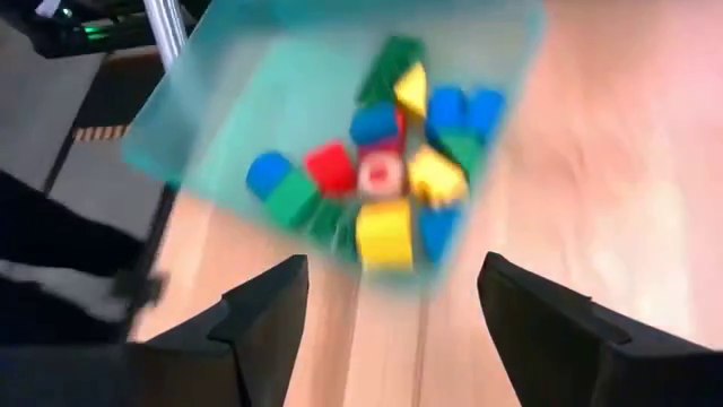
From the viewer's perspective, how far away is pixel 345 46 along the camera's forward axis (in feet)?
1.05

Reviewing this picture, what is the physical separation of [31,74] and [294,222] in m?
2.24

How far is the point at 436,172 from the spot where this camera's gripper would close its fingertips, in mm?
120

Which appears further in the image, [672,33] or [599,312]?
[672,33]

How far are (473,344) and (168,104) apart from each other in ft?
0.92

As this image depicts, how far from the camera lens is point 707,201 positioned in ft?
0.67

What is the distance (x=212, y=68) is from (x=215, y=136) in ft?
0.19

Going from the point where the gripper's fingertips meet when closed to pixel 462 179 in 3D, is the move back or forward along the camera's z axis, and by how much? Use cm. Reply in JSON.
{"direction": "forward", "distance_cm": 10.8}

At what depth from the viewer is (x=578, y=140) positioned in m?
0.24

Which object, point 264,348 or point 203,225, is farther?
point 203,225

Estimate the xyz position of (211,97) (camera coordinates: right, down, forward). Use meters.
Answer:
(-0.134, -0.096, 0.327)

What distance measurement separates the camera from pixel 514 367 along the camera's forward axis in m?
0.09

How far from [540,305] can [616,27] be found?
0.904ft

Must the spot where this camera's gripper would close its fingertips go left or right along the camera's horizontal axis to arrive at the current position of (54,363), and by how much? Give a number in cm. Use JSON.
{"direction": "left", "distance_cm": 4.0}

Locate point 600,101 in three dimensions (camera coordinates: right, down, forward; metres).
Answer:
(0.160, -0.069, 0.242)

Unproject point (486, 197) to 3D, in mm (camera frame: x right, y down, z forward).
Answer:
(84, -5, 244)

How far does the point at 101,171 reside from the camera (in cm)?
130.8

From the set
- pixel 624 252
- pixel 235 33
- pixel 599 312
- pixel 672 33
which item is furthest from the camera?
pixel 235 33

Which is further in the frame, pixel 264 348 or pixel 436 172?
pixel 436 172

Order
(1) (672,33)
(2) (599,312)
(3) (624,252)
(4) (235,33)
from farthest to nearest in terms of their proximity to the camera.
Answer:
(4) (235,33) > (1) (672,33) > (3) (624,252) > (2) (599,312)

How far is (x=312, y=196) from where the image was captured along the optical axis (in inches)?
10.01

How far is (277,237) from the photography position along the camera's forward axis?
278 millimetres

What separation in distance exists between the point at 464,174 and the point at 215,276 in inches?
7.86

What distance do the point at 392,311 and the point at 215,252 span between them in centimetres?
14.9

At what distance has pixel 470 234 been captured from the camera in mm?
239

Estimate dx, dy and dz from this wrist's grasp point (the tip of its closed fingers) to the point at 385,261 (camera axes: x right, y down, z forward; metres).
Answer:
(0.005, 0.016, 0.113)

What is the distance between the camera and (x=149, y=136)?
278mm
